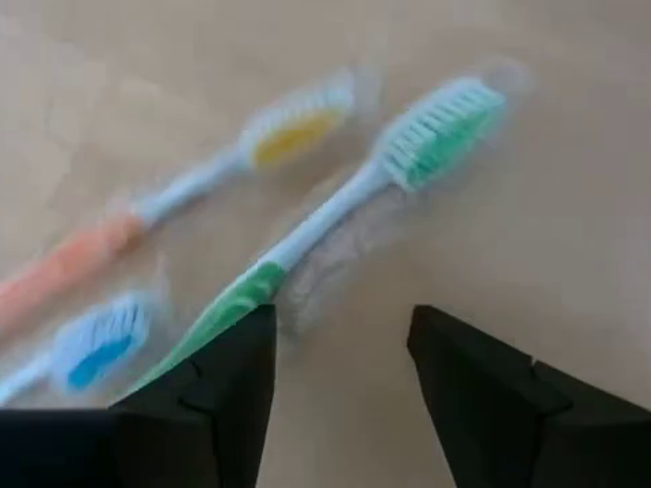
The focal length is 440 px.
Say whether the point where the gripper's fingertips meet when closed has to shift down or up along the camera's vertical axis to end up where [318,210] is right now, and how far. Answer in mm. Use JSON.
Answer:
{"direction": "up", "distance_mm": 28}

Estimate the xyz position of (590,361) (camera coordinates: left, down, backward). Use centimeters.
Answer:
(-6.5, 2.9, -10.9)

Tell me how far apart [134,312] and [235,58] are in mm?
78

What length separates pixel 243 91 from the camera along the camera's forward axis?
12.5 centimetres

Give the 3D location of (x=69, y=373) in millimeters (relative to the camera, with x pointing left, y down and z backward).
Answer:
(71, 36, -117)

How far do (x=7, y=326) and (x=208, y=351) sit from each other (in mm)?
84

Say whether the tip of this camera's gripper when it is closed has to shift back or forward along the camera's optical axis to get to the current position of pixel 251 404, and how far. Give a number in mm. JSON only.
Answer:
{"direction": "back", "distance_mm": 33}

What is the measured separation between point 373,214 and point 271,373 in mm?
49

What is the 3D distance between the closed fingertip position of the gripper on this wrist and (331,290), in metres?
0.010

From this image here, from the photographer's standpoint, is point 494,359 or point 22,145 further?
point 22,145

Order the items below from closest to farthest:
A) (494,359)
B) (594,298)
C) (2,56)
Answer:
(494,359) → (594,298) → (2,56)

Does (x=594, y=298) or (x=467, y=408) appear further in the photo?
(x=594, y=298)

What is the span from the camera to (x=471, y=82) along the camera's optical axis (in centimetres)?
12.1

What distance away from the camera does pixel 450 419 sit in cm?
8.7

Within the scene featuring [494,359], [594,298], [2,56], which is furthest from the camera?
[2,56]

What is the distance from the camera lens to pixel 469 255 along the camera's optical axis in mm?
115

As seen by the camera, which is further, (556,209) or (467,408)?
(556,209)

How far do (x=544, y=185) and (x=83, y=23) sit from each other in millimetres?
143

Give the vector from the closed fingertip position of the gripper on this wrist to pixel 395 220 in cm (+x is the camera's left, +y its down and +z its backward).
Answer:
(-1.4, -2.5, -0.8)

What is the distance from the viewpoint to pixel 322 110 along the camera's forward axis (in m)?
0.123

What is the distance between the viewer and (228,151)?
0.404ft

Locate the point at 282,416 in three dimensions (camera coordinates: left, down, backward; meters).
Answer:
(0.011, 0.045, -0.113)

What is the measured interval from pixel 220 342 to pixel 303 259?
0.138ft

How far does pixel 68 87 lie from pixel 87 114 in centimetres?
1.1

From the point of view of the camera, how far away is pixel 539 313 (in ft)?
0.367

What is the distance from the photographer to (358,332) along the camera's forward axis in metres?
0.114

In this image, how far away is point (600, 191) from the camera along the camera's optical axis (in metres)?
0.115
